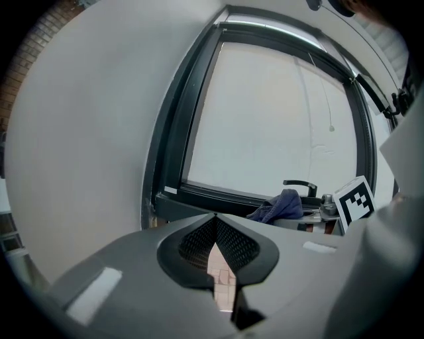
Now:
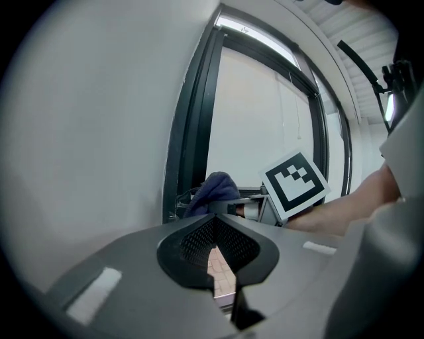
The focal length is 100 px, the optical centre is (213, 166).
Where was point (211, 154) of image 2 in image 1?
[206, 149]
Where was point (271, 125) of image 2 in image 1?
[290, 114]
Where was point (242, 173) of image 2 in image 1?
[245, 173]
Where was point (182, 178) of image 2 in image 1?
[162, 168]
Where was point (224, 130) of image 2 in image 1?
[223, 122]
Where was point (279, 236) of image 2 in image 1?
on the gripper
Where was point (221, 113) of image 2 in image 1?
[220, 105]
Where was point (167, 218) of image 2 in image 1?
[144, 207]
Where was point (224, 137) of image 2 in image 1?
[222, 130]
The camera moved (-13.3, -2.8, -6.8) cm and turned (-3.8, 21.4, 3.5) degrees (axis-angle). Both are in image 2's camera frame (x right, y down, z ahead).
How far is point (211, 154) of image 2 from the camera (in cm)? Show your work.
Same point in image 1: (206, 149)
Lens distortion: small
Corrected for the turn = (206, 149) rotated by (3.8, -21.4, -3.5) degrees = (164, 142)
Disparity in x = 164 - 211 = -47 px
Pixels from centre = 164 - 213 = -49 px
Depth = (focal length * move right - pixels from centre * move ahead) / disparity = (100 * (-13.3) - (-49) * (-6.8)) / (-47) = (-1330 - 333.2) / (-47) = -1663.2 / (-47) = 35.4 cm
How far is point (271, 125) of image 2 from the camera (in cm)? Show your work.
Same point in image 1: (290, 114)
Lens distortion: too large to triangulate
Estimated depth: about 42.1 cm
